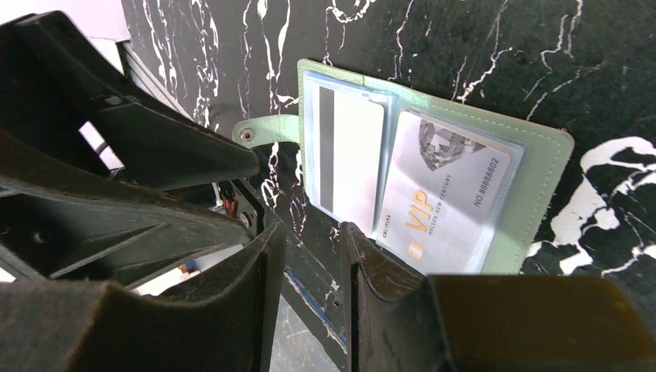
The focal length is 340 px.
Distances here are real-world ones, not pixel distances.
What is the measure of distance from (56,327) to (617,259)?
16.3 centimetres

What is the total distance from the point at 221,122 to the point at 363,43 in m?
0.22

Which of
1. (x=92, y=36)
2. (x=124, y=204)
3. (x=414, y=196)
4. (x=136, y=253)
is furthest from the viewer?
(x=92, y=36)

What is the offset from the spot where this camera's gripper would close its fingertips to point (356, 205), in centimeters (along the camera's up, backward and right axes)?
(0.7, -6.7, 2.6)

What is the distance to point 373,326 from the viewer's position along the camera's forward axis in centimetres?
6.3

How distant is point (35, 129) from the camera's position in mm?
146

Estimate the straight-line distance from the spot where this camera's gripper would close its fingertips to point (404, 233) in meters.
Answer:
0.07

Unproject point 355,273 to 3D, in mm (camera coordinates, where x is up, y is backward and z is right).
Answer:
(-23, -92, 7)

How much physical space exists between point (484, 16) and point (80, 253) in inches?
7.39

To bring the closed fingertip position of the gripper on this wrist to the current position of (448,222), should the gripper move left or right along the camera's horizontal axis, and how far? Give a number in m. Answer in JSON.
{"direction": "right", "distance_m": 0.067}

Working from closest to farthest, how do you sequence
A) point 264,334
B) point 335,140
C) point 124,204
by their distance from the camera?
point 264,334 < point 124,204 < point 335,140

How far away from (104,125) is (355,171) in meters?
0.14

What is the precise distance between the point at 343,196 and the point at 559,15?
145mm

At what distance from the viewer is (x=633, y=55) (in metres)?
0.10

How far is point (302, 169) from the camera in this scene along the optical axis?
254 mm

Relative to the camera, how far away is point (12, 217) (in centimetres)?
12.0

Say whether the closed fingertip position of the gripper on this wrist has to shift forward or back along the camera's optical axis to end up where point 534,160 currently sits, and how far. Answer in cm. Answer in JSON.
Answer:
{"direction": "back", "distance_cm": 1.9}

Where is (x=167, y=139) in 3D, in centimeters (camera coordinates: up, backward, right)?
(2.7, -17.9, -8.6)

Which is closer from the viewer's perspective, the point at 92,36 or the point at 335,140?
the point at 335,140

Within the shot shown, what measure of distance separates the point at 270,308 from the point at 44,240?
94mm

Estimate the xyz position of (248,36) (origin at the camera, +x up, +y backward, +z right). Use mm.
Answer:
(116, -254, -61)

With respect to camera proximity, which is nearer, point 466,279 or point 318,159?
point 466,279

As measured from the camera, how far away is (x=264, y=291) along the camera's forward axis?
10.5 centimetres

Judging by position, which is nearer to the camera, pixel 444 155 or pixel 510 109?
pixel 510 109

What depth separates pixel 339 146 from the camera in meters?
0.21

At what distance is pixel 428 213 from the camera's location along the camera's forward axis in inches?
6.83

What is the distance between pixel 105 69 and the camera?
165mm
